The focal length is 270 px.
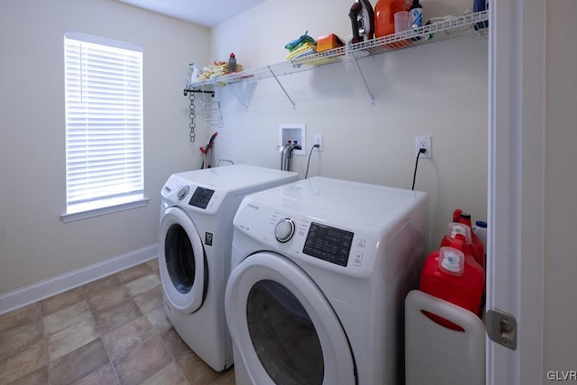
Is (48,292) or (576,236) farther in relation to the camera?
(48,292)

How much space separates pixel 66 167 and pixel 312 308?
2326mm

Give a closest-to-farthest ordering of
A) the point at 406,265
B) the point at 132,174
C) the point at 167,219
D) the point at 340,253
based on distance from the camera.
the point at 340,253
the point at 406,265
the point at 167,219
the point at 132,174

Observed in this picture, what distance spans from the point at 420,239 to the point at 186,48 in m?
2.80

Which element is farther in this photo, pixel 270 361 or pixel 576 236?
pixel 270 361

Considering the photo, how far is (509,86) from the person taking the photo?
1.38 feet

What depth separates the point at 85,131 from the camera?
2.22 meters

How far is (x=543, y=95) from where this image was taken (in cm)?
40

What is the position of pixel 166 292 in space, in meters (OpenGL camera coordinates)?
(-0.77, -0.63, -1.68)

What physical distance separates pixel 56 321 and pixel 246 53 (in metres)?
2.55

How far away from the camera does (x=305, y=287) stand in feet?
2.91

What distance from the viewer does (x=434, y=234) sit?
1.48 metres

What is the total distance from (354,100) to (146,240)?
2.36 m

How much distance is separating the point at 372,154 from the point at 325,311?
1112 mm

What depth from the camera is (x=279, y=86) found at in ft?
7.08

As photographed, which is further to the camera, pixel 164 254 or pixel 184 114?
pixel 184 114

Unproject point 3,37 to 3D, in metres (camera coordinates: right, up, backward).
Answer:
(-1.90, 1.03, -1.78)

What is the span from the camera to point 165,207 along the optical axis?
1.66 meters

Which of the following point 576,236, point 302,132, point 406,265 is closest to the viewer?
point 576,236

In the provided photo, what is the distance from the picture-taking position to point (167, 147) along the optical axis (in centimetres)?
271

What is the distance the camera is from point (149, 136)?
8.47ft

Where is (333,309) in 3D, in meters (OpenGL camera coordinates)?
(0.14, -0.37, -0.85)

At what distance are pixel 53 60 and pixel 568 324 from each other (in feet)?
9.63
